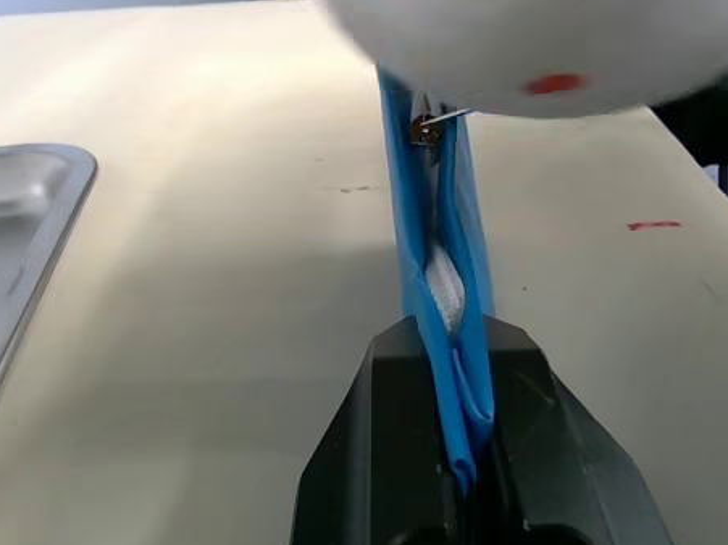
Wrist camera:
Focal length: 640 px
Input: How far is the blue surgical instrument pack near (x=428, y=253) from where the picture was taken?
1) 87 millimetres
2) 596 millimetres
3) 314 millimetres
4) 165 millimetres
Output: 1
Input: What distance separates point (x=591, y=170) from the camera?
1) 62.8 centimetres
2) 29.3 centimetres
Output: 2
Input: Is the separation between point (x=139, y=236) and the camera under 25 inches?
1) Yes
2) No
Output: 1
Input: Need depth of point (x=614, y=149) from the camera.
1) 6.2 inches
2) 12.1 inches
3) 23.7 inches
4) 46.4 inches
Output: 2
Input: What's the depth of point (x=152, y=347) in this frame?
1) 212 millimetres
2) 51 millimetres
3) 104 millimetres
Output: 1
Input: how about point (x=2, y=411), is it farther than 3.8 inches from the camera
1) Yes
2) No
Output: 1
